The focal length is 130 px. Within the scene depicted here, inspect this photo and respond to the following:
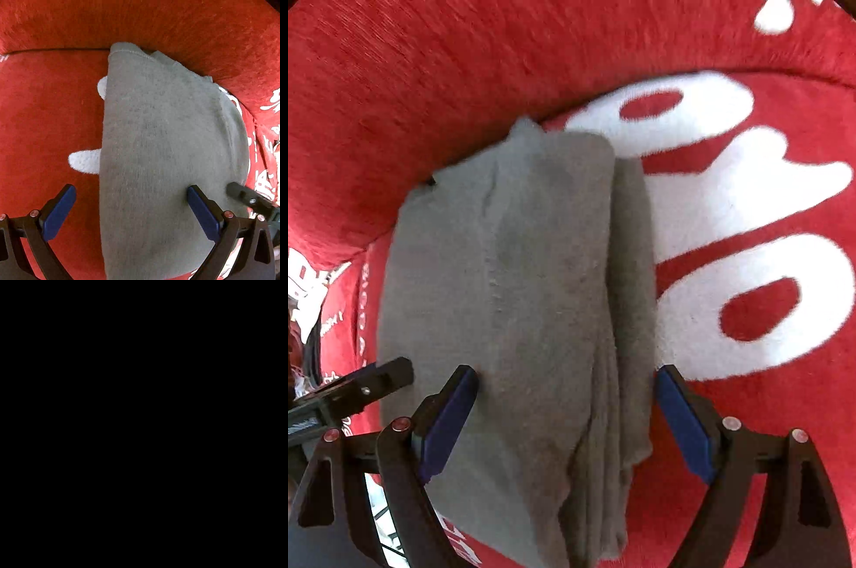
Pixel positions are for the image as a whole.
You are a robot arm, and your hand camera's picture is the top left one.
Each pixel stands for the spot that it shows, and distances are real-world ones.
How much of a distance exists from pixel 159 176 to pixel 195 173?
0.159 feet

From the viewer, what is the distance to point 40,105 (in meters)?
0.12

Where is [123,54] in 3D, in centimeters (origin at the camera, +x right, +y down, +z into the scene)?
(-1.9, -10.7, 14.2)

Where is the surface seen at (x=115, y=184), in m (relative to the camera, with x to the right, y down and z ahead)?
(-0.019, 0.035, 0.102)

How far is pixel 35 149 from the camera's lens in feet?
0.37

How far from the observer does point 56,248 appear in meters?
0.09

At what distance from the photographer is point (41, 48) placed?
5.00 inches

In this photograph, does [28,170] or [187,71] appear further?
[187,71]

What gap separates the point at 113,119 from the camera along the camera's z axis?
0.382ft

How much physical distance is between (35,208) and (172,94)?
0.21 meters

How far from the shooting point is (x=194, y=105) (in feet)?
0.56

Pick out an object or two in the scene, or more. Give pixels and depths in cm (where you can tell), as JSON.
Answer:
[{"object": "grey folded garment", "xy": [162, 140], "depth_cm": 13.0}, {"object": "sofa backrest", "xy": [129, 26]}, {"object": "red sofa seat", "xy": [32, 129], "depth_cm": 11.7}]

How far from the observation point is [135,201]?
0.10 m

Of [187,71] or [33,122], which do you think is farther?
[187,71]

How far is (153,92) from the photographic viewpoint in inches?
5.54

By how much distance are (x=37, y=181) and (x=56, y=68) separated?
147 mm

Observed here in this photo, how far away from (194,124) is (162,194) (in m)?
0.10
